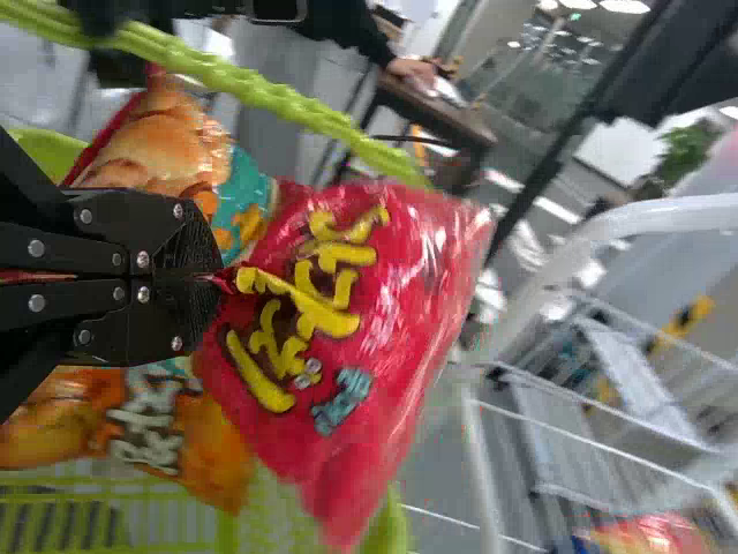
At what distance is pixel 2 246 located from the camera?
9.1cm

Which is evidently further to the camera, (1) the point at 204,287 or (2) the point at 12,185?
(1) the point at 204,287

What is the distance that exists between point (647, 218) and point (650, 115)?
5.300ft

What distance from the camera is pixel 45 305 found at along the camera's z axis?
100mm

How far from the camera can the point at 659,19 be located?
1426 millimetres

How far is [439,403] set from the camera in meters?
0.338

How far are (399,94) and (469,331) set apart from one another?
1.476 m

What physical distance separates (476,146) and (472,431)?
105.9cm

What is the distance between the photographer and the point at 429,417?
13.59 inches

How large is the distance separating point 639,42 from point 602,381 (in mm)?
1397

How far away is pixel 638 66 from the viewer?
4.889 feet

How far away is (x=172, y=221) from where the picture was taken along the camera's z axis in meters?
0.140

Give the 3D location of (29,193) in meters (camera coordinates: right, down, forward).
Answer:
(-0.076, -0.018, 0.099)

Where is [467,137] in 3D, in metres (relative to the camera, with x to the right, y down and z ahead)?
(0.251, -0.367, 1.218)

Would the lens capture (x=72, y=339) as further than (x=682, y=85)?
No

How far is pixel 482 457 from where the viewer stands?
0.282m

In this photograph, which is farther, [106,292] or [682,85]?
[682,85]

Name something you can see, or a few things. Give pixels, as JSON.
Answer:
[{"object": "red snack bag", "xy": [345, 335]}]
